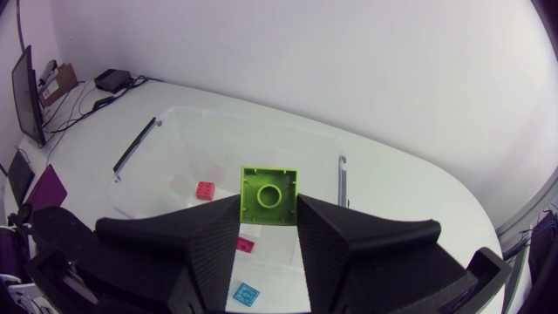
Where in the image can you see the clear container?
[262,152]

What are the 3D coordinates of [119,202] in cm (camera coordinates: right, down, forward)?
(-17.6, 6.5, 17.4)

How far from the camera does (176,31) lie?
0.523 metres

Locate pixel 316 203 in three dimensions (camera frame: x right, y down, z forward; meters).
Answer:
(0.019, 0.024, 0.080)

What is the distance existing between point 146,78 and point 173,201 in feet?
2.207

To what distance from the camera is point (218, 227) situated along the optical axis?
6.5cm

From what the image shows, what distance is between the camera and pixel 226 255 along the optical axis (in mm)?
73

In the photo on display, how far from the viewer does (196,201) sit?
14.66 inches

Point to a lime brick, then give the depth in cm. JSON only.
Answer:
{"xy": [268, 196], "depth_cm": 10.2}

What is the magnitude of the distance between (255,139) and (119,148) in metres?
0.438

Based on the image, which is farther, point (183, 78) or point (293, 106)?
point (183, 78)

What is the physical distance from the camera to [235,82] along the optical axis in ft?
1.951

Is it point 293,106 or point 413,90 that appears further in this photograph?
point 293,106

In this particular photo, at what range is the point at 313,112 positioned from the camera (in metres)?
0.568

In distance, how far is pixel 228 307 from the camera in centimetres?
23.9

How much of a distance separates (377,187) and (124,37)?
1090 mm

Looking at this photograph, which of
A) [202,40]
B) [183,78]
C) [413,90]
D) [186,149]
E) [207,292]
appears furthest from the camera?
[183,78]

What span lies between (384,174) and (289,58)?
0.388m

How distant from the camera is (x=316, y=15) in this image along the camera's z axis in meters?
0.375
